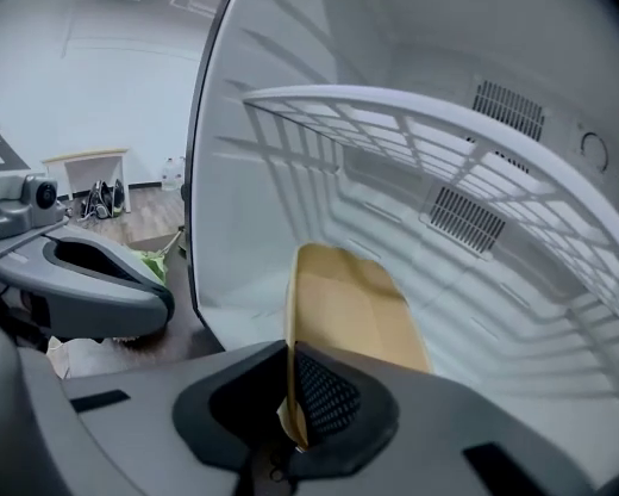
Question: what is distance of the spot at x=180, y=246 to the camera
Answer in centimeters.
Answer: Its depth is about 32.5 centimeters.

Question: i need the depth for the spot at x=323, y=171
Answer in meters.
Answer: The camera is 0.219 meters from the spot at x=323, y=171.

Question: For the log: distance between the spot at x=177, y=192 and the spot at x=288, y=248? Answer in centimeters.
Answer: Somewhere around 296.4 centimeters.

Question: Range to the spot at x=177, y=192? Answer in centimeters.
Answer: Roughly 228.8 centimeters.

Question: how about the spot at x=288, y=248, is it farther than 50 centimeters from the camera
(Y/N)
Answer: N

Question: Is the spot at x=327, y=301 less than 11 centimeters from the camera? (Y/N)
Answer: N

